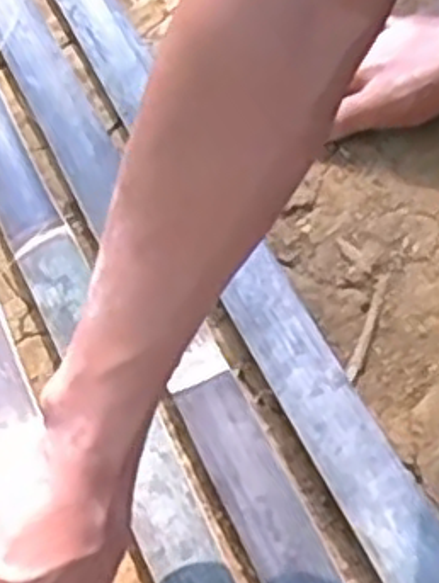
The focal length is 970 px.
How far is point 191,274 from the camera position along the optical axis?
402 millimetres

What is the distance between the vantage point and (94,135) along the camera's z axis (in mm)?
618

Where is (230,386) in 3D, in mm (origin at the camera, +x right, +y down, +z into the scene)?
(6, 51, 551)

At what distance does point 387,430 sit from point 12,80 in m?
0.339

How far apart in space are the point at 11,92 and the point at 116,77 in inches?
3.01

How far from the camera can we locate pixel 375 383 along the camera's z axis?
58.5 centimetres

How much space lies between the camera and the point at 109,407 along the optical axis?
430 millimetres

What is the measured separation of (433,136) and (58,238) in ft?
0.823

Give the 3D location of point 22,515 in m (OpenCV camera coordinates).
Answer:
(-0.088, 0.098, 0.446)

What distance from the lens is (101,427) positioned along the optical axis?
17.08 inches

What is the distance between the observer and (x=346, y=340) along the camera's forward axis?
1.951 ft

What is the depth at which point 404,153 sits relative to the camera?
2.066 feet

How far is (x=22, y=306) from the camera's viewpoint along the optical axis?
23.32 inches

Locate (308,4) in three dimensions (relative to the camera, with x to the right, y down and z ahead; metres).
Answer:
(0.033, -0.105, 0.344)

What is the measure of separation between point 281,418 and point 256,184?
0.733 feet

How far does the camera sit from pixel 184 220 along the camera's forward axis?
1.266ft
